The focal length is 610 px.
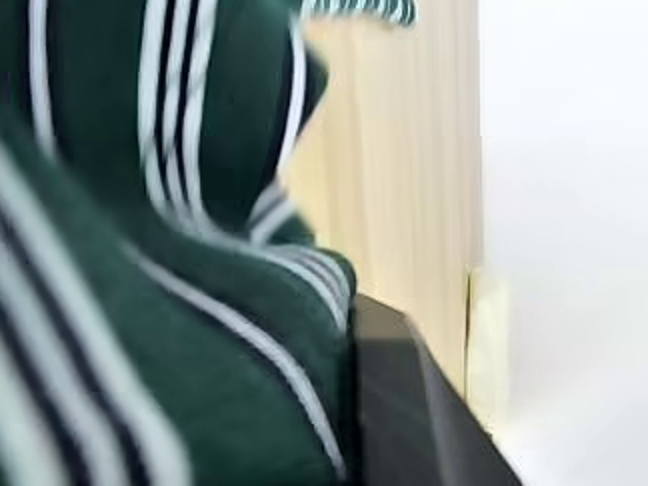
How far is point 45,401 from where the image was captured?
71 mm

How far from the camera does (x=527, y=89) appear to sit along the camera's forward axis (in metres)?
0.68

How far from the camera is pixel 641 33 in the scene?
638mm

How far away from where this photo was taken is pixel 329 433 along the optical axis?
6.8cm

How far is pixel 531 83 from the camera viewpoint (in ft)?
2.23

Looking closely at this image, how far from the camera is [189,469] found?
6.7cm

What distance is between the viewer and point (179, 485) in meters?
0.07

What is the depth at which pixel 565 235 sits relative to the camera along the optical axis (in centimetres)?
72.1

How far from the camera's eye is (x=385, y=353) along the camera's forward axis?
0.238ft
